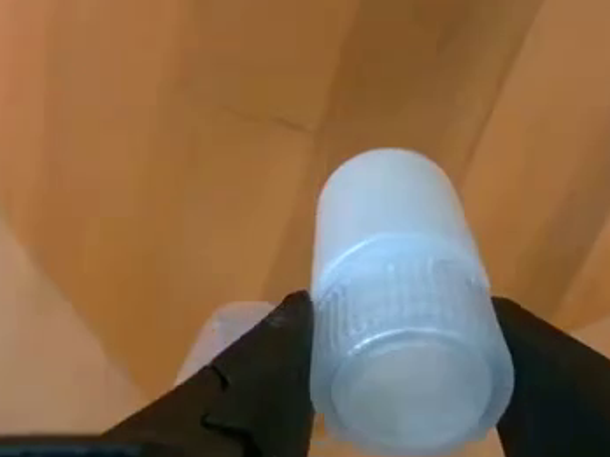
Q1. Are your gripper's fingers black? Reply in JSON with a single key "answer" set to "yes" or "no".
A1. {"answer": "yes"}

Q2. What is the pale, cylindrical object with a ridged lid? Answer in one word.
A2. Bottle

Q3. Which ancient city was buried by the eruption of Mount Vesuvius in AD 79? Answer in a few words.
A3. Pompeii, along with nearby Herculaneum

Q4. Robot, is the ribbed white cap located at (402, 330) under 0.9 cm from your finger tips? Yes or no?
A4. No

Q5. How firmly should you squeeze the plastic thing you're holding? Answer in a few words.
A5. Gently, but enough to stop slipping.

